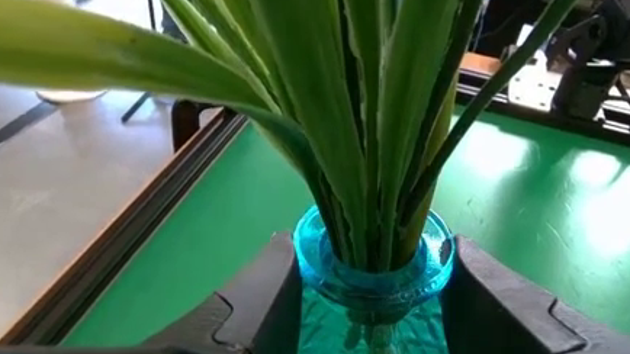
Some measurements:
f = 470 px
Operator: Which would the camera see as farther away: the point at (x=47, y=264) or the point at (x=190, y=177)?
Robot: the point at (x=47, y=264)
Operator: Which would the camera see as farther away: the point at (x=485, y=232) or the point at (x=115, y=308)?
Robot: the point at (x=485, y=232)
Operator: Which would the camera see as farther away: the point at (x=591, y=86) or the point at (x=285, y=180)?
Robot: the point at (x=591, y=86)
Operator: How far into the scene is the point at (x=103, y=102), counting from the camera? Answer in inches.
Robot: about 80 in
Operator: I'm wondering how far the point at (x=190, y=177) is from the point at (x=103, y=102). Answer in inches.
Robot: about 72 in
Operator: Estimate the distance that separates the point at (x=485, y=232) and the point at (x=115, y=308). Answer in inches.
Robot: about 12 in
